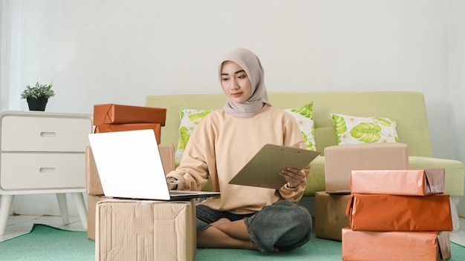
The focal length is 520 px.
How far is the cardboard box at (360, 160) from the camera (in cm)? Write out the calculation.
Opposite edges: (324, 170), (408, 165)
True size ≈ 33.1 cm
Size in pixels = √((408 - 324)² + (170 - 165)²) = 84 px
Depth = focal length × true size / size in pixels = 520 × 33.1 / 84 = 204.9 cm
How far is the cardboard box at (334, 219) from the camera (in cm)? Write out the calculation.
Opposite edges: (332, 194), (332, 240)
True size ≈ 19.1 cm
Size in pixels = 240 - 194 = 46 px
Depth = focal length × true size / size in pixels = 520 × 19.1 / 46 = 215.9 cm
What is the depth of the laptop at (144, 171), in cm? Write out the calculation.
Opposite edges: (88, 135), (219, 193)
True size ≈ 37.0 cm
Size in pixels = √((219 - 88)² + (193 - 135)²) = 143 px
Depth = focal length × true size / size in pixels = 520 × 37.0 / 143 = 134.5 cm
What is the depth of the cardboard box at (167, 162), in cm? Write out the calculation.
Opposite edges: (85, 170), (174, 169)
True size ≈ 37.8 cm
Size in pixels = √((174 - 85)² + (170 - 169)²) = 89 px
Depth = focal length × true size / size in pixels = 520 × 37.8 / 89 = 220.9 cm
